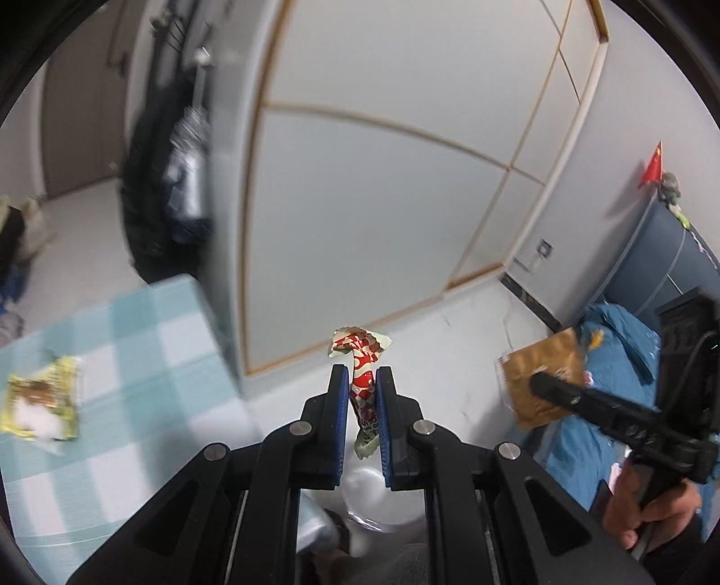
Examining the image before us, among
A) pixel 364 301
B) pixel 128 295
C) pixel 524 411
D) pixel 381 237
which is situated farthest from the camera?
pixel 364 301

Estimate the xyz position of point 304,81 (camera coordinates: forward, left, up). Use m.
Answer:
(0.247, 0.066, 0.272)

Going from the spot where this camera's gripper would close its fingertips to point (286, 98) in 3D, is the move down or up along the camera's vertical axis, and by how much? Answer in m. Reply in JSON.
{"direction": "up", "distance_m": 0.283}

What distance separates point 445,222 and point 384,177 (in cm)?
31.2

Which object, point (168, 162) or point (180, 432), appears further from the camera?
point (168, 162)

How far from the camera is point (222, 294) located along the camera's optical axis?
46.5cm

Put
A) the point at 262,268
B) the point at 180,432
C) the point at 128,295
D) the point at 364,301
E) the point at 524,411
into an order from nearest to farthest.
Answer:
the point at 524,411
the point at 180,432
the point at 128,295
the point at 262,268
the point at 364,301

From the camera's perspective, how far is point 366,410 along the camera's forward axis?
108 mm

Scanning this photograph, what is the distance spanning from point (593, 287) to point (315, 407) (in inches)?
68.20

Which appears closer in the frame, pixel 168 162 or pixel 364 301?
pixel 168 162

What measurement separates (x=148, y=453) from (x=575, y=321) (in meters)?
1.661

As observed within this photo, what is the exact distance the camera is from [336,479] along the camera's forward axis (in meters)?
0.065

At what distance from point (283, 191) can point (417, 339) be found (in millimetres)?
821

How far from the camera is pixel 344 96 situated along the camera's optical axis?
29.2 centimetres

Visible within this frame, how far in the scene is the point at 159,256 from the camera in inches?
16.08

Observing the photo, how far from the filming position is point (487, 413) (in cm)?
86.7

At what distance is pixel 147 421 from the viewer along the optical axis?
21.4 cm

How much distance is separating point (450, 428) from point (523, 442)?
27.2 cm

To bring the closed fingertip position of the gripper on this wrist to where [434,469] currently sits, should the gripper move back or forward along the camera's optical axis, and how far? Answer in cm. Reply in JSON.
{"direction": "back", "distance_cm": 7.0}

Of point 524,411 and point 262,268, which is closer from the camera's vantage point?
point 524,411

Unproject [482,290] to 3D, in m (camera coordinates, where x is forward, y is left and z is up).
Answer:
(1.471, -0.704, 0.091)

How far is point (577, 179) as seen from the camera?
1032 mm

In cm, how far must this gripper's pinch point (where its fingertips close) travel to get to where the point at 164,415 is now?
24.5

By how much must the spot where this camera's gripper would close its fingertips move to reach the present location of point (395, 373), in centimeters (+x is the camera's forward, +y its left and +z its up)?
(77.2, -12.2, -18.8)

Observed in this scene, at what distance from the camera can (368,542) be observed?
0.481 m

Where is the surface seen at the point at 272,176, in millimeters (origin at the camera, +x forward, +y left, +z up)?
(326, 114, 173)

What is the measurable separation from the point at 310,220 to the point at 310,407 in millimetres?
382
